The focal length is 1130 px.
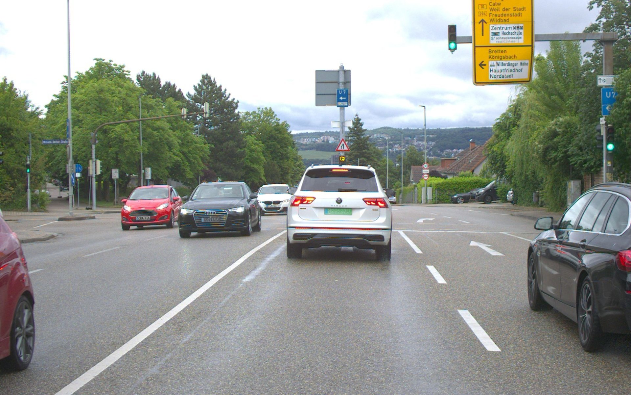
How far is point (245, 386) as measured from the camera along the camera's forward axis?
8.19 meters

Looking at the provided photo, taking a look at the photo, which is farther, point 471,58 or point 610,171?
point 610,171

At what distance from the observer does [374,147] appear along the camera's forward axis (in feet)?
206

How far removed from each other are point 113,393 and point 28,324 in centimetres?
117

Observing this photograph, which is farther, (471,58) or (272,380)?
(471,58)

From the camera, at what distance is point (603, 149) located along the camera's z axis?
4161 centimetres

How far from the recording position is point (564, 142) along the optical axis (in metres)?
47.5

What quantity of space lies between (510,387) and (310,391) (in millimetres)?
1486

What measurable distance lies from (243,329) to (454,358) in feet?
8.05

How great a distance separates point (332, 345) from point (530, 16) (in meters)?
28.1

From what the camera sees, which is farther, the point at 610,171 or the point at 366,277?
the point at 610,171

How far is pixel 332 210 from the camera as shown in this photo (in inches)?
737

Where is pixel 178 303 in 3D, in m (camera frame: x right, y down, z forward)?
(-1.58, 1.28, 13.25)

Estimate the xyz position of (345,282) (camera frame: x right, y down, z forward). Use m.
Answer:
(0.45, 1.23, 15.69)

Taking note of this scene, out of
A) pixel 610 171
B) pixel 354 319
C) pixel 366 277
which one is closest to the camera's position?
pixel 354 319

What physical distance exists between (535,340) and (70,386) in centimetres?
452

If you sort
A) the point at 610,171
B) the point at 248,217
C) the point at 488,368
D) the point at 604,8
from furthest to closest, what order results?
the point at 610,171 → the point at 604,8 → the point at 248,217 → the point at 488,368

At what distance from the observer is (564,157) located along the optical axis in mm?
47283

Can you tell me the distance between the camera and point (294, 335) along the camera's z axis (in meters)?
10.7

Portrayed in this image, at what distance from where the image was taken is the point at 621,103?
36.2 m

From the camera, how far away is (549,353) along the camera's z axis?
32.5ft

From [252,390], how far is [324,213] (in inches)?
426

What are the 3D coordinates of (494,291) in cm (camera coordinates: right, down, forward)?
(240, 128, 1490)
